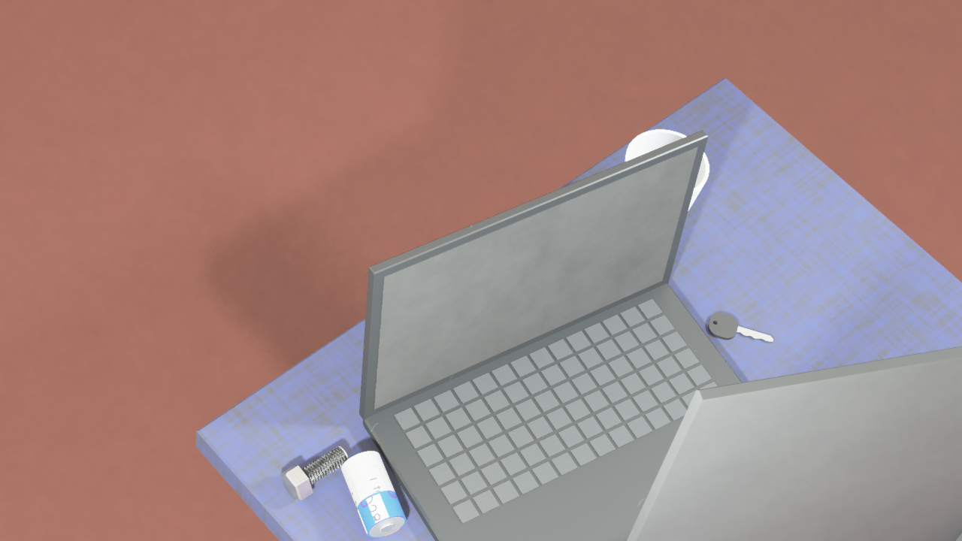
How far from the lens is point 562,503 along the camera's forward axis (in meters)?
1.44

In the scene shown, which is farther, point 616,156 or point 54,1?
point 54,1

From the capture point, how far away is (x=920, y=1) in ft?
9.10

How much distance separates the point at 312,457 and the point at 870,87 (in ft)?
4.80

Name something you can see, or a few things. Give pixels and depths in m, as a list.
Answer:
- key (731, 328): 1.577 m
- bolt (312, 473): 1.421 m

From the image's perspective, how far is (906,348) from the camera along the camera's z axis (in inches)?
62.81

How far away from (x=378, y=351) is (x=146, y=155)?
1084mm

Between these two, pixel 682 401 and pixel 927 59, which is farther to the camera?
pixel 927 59

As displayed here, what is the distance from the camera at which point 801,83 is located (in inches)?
103.88

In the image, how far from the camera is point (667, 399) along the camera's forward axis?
59.60 inches

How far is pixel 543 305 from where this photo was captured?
149.0cm

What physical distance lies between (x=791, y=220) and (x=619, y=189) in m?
0.30

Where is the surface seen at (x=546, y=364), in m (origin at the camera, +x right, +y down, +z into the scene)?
(0.056, 0.080, 1.517)

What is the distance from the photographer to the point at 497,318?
4.802 ft

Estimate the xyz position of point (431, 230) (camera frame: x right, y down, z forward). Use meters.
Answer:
(-0.066, -0.054, 2.391)

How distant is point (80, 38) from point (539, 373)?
48.35 inches

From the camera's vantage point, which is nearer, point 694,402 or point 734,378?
point 694,402

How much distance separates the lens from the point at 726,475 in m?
1.04
